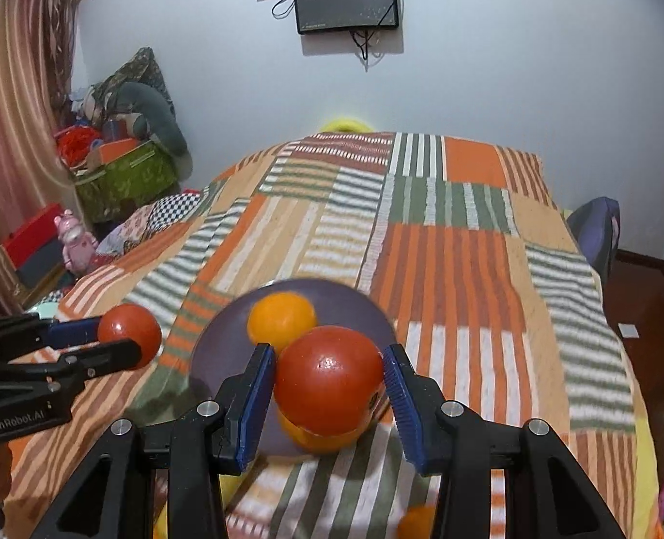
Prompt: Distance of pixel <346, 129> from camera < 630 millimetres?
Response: no

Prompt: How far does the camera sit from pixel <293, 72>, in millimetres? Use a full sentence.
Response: In this image, the depth of pixel <293, 72> is roughly 1074 millimetres.

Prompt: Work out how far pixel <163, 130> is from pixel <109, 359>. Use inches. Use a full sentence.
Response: The distance from pixel <163, 130> to pixel <109, 359> is 59.9 inches.

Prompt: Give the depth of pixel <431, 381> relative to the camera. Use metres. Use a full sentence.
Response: From the lens, pixel <431, 381> is about 0.088 metres away.

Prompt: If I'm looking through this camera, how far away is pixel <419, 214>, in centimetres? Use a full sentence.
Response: From the lens, pixel <419, 214> is about 42.4 centimetres away.

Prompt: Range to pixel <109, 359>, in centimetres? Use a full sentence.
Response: The estimated depth of pixel <109, 359> from the camera is 12.2 centimetres.

